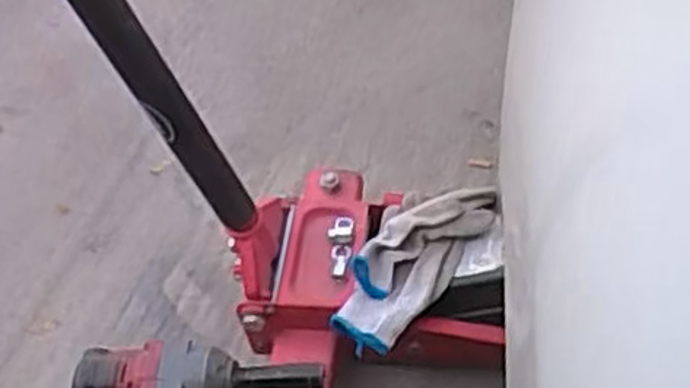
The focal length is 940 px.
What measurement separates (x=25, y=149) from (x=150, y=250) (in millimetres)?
293

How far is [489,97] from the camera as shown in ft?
4.570

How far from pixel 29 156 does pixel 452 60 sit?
0.647m

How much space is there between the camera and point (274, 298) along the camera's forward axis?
42.68 inches

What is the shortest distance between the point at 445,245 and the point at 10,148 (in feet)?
2.480

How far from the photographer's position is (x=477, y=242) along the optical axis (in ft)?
3.467

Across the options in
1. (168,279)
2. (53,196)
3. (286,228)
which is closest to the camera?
(286,228)

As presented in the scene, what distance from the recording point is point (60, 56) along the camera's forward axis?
157.3 cm

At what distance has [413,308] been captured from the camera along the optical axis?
102.4cm

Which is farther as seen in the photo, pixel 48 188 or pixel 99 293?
pixel 48 188

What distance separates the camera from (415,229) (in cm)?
106.2

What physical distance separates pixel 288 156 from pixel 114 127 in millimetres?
276

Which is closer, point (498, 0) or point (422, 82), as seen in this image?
point (422, 82)

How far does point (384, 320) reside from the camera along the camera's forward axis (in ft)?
3.369

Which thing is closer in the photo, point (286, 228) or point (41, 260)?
point (286, 228)

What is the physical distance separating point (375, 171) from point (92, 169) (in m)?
0.420

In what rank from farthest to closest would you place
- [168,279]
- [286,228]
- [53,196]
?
1. [53,196]
2. [168,279]
3. [286,228]

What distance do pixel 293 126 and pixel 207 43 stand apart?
0.250 metres

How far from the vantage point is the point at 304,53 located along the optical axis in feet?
4.940

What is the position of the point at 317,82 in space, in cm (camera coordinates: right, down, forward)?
(-4.1, -17.2, 146.6)

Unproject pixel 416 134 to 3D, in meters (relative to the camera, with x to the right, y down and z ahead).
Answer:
(0.107, -0.088, 1.403)

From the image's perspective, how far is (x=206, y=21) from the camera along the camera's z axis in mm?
1608

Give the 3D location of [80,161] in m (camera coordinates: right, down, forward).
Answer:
(-0.388, -0.050, 1.463)
